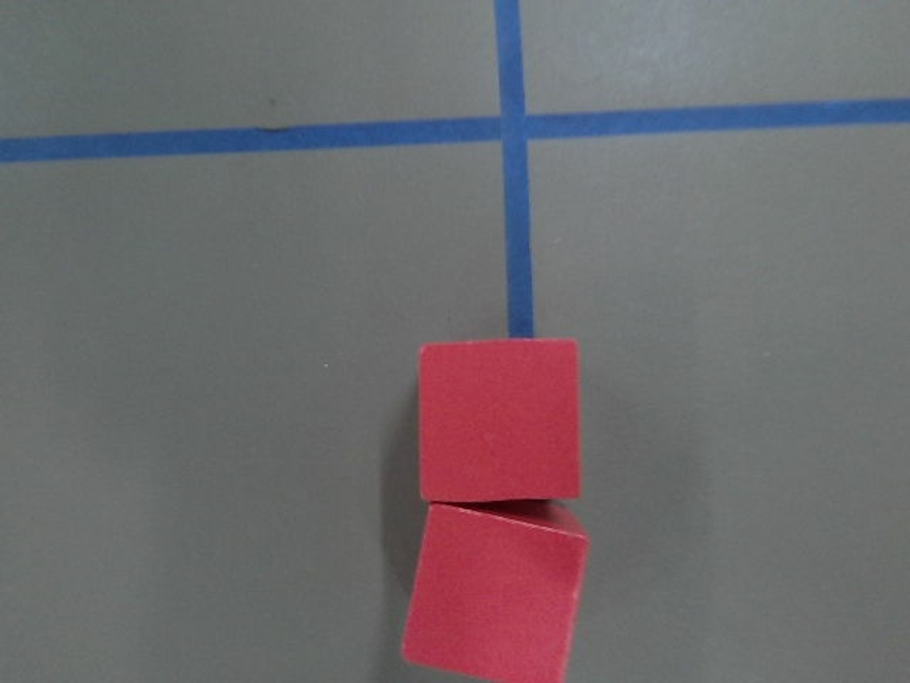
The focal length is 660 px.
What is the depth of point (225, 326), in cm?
25.9
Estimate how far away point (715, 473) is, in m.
0.249
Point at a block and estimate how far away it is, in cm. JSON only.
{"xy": [498, 397], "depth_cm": 20.4}
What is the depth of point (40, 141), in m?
0.267
